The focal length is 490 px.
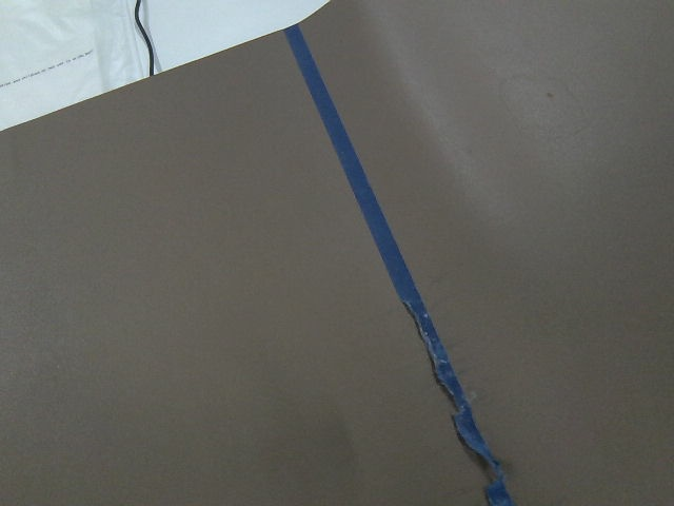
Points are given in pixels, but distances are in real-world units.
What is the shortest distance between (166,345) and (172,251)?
0.172ft

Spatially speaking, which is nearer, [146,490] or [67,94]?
[146,490]

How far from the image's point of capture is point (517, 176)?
26.7cm

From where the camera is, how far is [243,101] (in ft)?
1.00

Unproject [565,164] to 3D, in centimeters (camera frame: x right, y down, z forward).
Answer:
(12.4, -4.9, 26.6)

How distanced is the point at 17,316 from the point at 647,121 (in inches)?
14.33

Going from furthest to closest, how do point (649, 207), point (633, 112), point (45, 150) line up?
point (45, 150), point (633, 112), point (649, 207)

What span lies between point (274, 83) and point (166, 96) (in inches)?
2.75

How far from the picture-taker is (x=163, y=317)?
0.26 m

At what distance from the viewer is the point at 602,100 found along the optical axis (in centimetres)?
27.8

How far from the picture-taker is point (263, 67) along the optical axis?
1.027 ft

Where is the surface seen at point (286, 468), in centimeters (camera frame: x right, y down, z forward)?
(-2.3, 9.8, 22.6)

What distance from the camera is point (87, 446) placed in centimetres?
24.0

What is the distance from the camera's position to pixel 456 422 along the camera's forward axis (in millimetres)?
225

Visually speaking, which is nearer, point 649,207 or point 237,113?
point 649,207

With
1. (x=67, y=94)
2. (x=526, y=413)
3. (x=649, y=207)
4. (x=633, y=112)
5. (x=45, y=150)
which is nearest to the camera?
(x=526, y=413)

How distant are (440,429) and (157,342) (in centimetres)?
14.8

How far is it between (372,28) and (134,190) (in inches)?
7.09

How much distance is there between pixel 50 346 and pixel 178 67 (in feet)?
0.62

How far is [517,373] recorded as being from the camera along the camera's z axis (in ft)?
0.75

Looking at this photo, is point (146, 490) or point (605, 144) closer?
point (146, 490)

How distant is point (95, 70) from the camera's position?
473mm

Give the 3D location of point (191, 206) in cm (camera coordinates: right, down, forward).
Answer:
(-8.4, -2.9, 28.3)
